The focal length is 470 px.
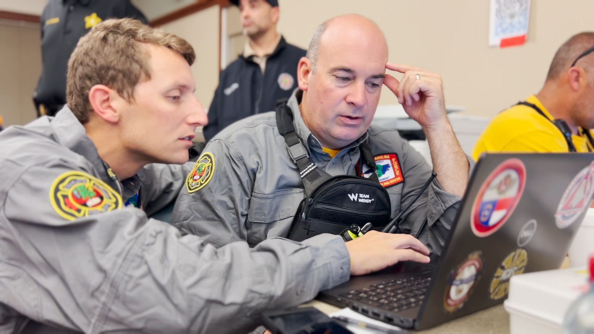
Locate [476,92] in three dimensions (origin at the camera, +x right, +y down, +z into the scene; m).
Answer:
(0.96, -0.40, 2.52)

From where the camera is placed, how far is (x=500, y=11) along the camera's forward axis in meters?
2.37

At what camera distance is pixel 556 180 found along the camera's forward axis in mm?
673

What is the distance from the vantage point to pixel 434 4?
2662 mm

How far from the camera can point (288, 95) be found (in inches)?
98.5

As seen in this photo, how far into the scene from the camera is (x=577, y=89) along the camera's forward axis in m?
1.92

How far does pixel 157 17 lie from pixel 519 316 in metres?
5.70

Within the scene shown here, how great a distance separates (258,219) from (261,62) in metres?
1.54

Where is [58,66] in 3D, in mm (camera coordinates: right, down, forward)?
(-1265, -532, 2512)

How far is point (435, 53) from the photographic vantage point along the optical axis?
268cm

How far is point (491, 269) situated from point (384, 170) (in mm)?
710

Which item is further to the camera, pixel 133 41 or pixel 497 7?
pixel 497 7

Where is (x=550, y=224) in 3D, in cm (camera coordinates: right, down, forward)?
(39, 9, 73)

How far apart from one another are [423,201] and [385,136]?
250mm

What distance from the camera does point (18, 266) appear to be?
30.0 inches

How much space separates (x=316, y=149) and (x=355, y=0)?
2120 millimetres

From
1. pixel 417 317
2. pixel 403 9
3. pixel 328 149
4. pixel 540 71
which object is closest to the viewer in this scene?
pixel 417 317

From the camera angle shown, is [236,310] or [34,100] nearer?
[236,310]

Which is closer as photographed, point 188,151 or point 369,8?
point 188,151

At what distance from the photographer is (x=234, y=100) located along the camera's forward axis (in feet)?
8.50

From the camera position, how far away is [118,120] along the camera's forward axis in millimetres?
1009

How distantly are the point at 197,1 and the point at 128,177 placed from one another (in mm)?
4047

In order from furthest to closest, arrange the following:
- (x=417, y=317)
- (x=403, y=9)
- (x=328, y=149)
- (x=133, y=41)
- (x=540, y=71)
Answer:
(x=403, y=9), (x=540, y=71), (x=328, y=149), (x=133, y=41), (x=417, y=317)
